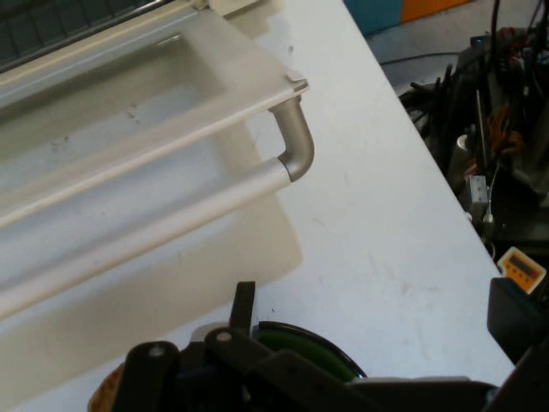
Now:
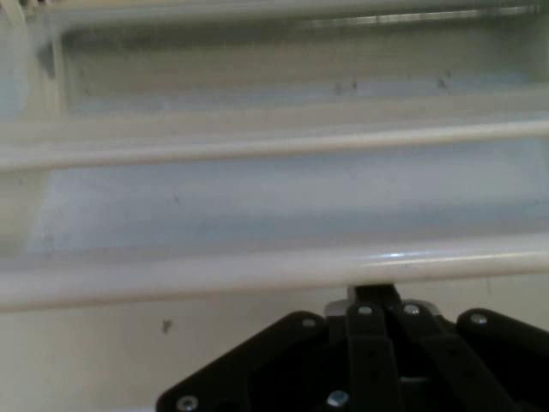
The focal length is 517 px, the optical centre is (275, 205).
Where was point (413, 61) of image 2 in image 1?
[108, 103]
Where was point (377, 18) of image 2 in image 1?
[76, 76]
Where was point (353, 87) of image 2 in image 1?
[66, 140]
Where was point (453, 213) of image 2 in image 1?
[152, 214]
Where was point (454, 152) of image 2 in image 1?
[148, 167]
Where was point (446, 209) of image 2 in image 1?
[147, 213]
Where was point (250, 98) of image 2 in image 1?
out of view
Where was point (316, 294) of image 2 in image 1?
[68, 311]
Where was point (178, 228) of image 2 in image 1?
out of view
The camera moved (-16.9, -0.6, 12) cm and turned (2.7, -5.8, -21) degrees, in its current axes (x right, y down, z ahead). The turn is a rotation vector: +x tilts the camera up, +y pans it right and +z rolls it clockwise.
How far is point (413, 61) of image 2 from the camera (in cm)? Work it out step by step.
Same point in image 1: (108, 103)
Lens distortion: small
With the camera's turn undone = (108, 103) rotated by (-2.7, 5.8, 21) degrees = (206, 88)
Disparity in x = 206 - 413 = -207 px
Pixels from centre = 206 - 275 = -69 px
Depth = (focal length * move right - pixels from centre * move ahead) / disparity = (517 * (-16.9) - (-69) * 12) / (-207) = (-8737.3 - (-828)) / (-207) = -7909.3 / (-207) = 38.2 cm
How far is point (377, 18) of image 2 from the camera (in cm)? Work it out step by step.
Same point in image 1: (76, 76)
Lens distortion: small
With the camera's turn undone = (76, 76) rotated by (-2.7, 5.8, 21) degrees = (187, 54)
Disparity in x = 187 - 377 = -190 px
Pixels from centre = 187 - 275 = -88 px
Depth = (focal length * move right - pixels from centre * move ahead) / disparity = (517 * (-16.9) - (-88) * 12) / (-190) = (-8737.3 - (-1056)) / (-190) = -7681.3 / (-190) = 40.4 cm
